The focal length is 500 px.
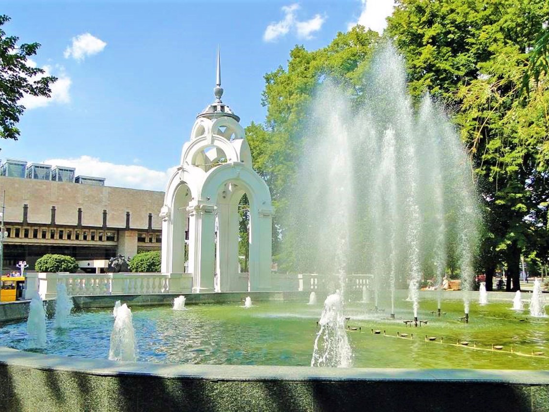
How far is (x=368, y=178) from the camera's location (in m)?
25.8

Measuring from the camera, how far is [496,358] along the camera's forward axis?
7875 mm

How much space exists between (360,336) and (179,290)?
420 inches

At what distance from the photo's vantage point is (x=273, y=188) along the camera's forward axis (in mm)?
31423

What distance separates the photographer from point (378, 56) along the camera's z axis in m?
27.6

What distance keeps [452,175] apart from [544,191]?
546cm

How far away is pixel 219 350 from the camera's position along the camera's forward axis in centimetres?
830

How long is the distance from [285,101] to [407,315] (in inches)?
735

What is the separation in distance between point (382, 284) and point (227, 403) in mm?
24221

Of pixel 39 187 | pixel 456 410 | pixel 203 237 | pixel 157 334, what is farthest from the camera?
pixel 39 187

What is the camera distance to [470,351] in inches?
335

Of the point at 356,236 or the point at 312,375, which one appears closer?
the point at 312,375

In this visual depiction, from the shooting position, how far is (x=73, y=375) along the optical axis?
14.1 feet

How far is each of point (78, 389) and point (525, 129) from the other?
20.0 metres

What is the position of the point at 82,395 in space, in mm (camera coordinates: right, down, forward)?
(-1630, 1611, 4265)

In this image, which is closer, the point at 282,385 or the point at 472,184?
the point at 282,385

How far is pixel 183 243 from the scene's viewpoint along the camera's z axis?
22.7 m

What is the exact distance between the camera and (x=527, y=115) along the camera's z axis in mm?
17292

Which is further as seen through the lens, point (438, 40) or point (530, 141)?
point (438, 40)

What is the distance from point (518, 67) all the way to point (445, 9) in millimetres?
9070

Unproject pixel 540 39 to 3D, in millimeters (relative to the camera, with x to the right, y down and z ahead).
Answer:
(2446, -1538, 4670)

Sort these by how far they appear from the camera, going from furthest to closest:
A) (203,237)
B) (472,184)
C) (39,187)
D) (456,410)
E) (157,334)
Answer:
(39,187) → (472,184) → (203,237) → (157,334) → (456,410)

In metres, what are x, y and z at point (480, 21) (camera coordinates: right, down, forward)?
(10.64, -9.53, 26.09)
